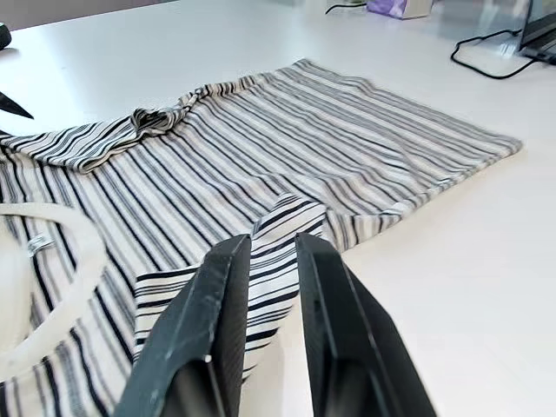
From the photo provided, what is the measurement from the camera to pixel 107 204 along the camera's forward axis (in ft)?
0.75

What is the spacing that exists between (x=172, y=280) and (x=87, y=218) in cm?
10.3

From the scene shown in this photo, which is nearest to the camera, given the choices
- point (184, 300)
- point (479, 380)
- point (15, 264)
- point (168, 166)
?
point (184, 300)

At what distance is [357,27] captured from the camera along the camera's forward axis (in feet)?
1.92

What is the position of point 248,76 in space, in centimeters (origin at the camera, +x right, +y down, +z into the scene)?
(-4.1, -21.4, 38.2)

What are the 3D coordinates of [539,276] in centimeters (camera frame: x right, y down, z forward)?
(17.9, 3.6, 17.8)

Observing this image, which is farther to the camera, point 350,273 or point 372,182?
point 372,182

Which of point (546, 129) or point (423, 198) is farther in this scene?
point (546, 129)

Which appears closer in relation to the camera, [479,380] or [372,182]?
[479,380]

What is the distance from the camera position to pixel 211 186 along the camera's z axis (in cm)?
24.1

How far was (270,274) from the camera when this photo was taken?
0.17 metres

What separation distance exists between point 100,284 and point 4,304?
0.190ft

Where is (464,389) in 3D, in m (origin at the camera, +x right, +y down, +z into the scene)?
(0.097, 0.086, 0.136)

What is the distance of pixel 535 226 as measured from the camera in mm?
207

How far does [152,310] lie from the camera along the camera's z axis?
0.16 m

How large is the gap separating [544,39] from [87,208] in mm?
831

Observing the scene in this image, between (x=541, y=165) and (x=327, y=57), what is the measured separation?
0.36m

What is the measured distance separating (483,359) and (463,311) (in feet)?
0.09

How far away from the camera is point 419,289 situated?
0.17 meters

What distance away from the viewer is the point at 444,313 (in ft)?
0.53

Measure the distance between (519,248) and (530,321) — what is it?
2.33 inches

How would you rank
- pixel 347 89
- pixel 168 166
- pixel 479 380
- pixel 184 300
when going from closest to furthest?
pixel 184 300 → pixel 479 380 → pixel 168 166 → pixel 347 89

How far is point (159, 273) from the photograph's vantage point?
18.0 cm
